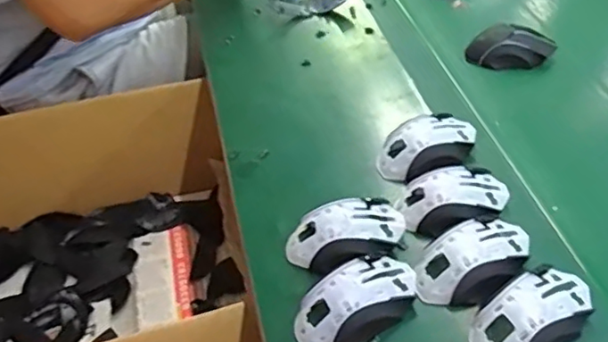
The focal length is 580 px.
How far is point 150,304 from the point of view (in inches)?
33.51

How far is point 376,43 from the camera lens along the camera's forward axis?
2.753 ft

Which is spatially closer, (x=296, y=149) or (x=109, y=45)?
(x=296, y=149)

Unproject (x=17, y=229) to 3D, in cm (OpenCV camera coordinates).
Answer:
(-43.2, 9.4, 97.8)

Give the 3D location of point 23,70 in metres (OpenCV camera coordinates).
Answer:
(-0.414, -0.148, 0.978)

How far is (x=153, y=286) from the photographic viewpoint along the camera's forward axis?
0.87 meters

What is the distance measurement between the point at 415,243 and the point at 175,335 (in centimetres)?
24.8

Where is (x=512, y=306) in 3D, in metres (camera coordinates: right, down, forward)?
(0.173, 0.113, 0.453)

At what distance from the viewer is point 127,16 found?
32.92 inches

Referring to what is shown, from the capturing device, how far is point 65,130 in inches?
35.72

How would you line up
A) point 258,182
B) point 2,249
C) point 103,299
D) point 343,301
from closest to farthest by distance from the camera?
point 343,301 → point 258,182 → point 103,299 → point 2,249

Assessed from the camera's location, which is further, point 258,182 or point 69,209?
point 69,209

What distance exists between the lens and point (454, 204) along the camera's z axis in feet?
1.80

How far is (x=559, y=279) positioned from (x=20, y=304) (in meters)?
0.74

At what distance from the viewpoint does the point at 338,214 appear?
0.56m

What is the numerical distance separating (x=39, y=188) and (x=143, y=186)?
143 mm

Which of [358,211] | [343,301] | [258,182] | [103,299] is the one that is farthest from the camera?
[103,299]

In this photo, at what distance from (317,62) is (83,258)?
1.490 feet

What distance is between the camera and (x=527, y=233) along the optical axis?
53.1 cm

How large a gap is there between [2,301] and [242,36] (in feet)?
1.66

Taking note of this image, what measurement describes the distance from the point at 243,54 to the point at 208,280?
0.33 meters

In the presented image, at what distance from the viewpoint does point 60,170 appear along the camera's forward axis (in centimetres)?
94.5

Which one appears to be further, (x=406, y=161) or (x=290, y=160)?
(x=290, y=160)
